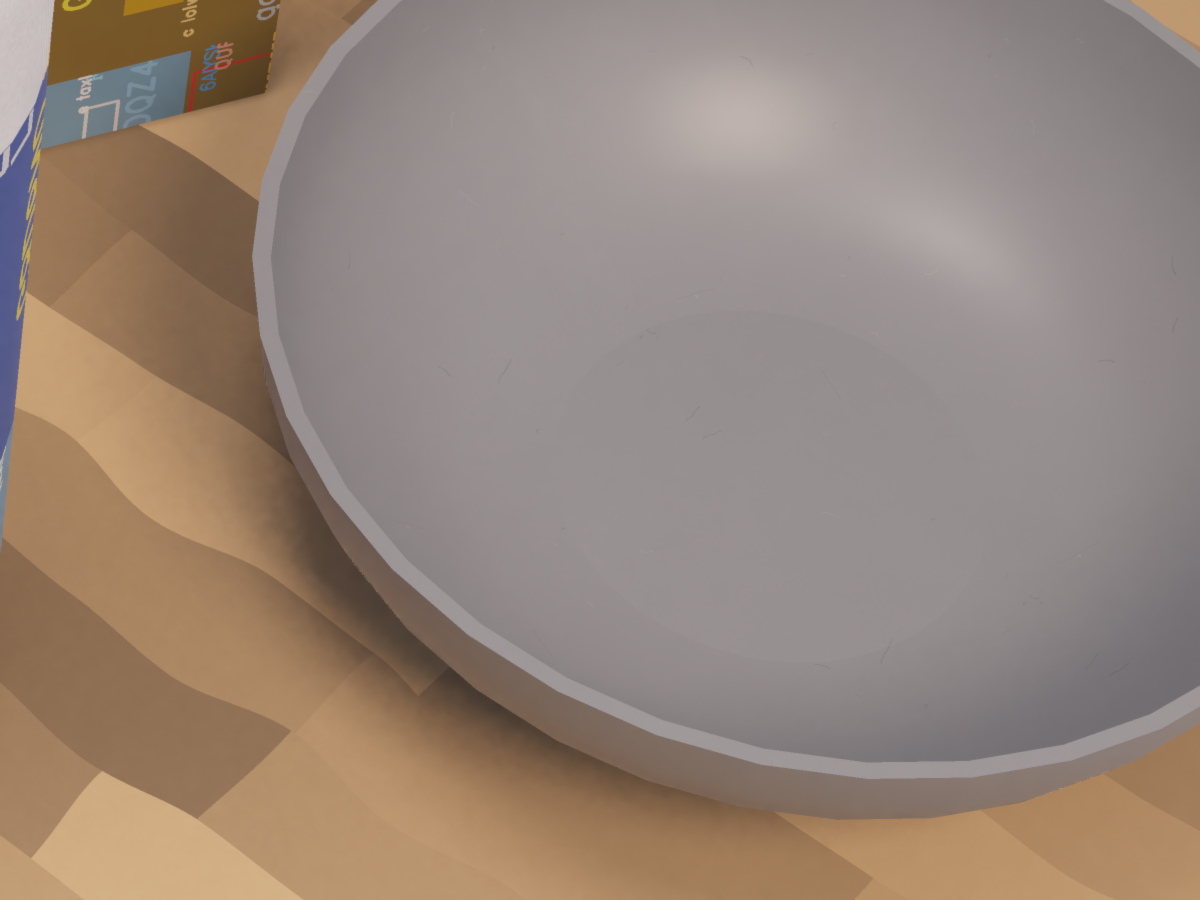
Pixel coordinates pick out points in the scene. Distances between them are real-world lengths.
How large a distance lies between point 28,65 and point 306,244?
0.17 m

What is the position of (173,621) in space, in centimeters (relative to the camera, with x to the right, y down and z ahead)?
(-7.0, 2.8, 77.6)

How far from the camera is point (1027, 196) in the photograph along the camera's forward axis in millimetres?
838

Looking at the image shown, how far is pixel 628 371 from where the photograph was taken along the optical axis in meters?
0.82

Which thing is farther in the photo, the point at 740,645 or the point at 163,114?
the point at 163,114

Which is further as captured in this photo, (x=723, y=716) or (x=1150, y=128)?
(x=1150, y=128)

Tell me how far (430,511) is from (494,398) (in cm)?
3.3

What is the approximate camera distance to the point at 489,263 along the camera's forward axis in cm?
81.9

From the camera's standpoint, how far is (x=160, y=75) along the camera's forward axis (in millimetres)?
832

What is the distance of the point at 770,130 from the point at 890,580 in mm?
92

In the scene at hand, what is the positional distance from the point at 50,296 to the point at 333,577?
0.07 m

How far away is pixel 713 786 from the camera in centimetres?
72.2

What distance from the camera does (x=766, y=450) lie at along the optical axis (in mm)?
812

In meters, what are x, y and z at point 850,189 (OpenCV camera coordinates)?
(0.045, -0.047, 0.842)

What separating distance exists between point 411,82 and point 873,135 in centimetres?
8.8

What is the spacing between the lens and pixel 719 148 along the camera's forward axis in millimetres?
840

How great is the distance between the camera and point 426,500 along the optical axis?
2.575ft

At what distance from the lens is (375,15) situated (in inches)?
31.23

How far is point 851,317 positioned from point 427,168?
0.08 metres

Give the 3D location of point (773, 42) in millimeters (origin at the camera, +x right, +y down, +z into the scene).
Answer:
(31, -73, 840)
